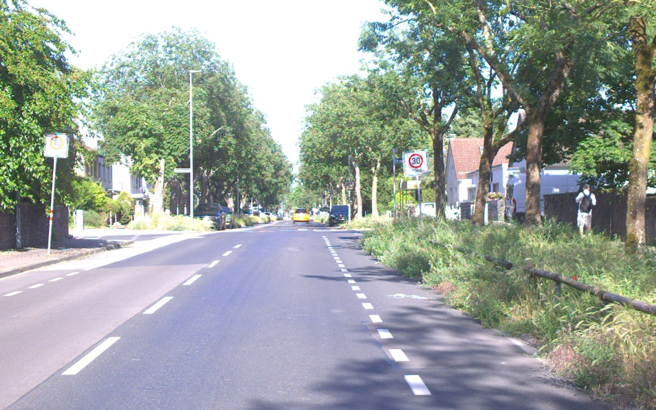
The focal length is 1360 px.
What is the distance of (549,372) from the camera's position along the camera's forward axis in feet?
39.0

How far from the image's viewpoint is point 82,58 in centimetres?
3820

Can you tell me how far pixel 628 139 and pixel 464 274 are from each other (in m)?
20.2

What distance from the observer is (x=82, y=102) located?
3716cm

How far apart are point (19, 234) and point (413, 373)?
31.0 m

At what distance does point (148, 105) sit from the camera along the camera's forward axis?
2898 inches

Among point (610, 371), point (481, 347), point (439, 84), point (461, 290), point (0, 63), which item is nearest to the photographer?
point (610, 371)

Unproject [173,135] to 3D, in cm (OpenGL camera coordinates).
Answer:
(-846, 376, -7428)

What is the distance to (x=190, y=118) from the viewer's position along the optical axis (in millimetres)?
74091

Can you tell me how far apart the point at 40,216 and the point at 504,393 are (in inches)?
1388

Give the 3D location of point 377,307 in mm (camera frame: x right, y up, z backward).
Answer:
(678, -1388, -18619)

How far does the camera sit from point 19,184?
37.0 m

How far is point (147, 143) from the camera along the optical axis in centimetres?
7279

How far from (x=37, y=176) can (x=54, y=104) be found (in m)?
3.59

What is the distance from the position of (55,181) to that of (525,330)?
90.1 ft

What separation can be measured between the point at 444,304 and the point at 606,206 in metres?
25.1

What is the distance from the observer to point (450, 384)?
10.9 m

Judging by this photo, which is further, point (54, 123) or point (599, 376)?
point (54, 123)

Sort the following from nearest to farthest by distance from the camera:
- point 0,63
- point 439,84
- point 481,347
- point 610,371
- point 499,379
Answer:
point 610,371 → point 499,379 → point 481,347 → point 0,63 → point 439,84

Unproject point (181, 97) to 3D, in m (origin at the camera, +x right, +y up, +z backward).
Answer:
(-8.33, 6.07, -77.51)

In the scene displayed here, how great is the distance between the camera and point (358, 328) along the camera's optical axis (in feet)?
50.4

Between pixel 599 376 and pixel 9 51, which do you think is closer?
pixel 599 376

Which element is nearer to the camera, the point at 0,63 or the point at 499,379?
the point at 499,379
